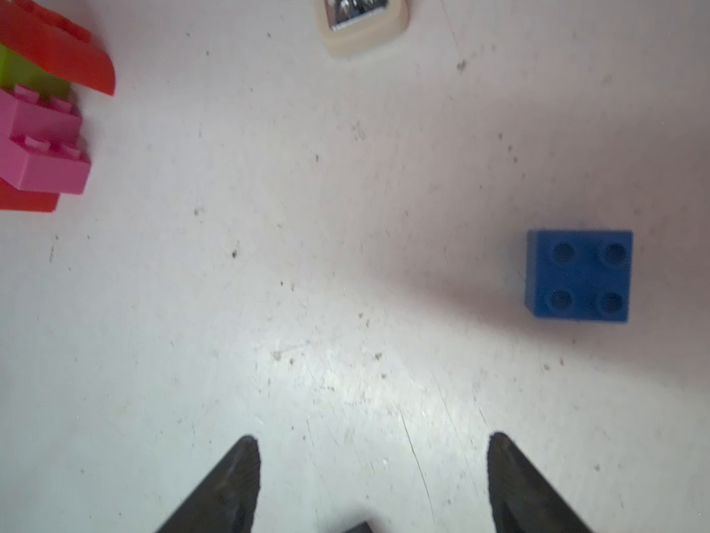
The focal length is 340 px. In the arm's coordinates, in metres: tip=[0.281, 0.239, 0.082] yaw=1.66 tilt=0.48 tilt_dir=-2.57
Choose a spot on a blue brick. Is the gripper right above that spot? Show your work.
Blue brick: pixel (579, 275)
Spot straight below the gripper: (415, 363)
Error right in the image: about 0.063 m
Error up in the image: about 0.044 m
Image right, in the arm's axes = (cos(yaw), sin(yaw)) = (cos(1.66), sin(1.66)) = (-0.089, 0.996)
Image up, in the arm's axes = (-sin(yaw), cos(yaw)) = (-0.996, -0.089)
Move = error right * image right + error up * image up = 0.063 * (-0.089, 0.996) + 0.044 * (-0.996, -0.089) = (-0.049, 0.059) m
Goal = tip + move = (0.281, 0.239) + (-0.049, 0.059) = (0.232, 0.298) m
Distance to move = sqrt((-0.049)^2 + 0.059^2) = 0.077 m
Lined up (within 0.02 m)? 0.077 >= 0.02, so no
